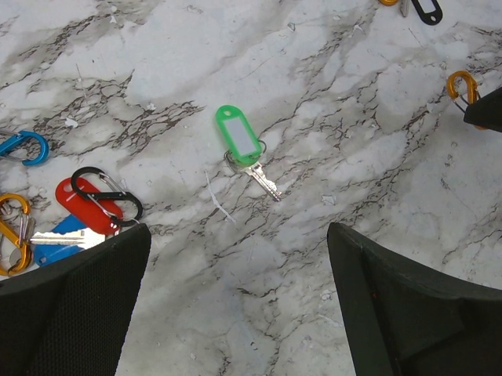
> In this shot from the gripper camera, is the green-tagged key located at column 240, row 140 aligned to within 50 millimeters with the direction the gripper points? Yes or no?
Yes
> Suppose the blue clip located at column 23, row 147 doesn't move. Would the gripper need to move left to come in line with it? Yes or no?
Yes
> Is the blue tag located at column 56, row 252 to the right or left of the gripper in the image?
Left
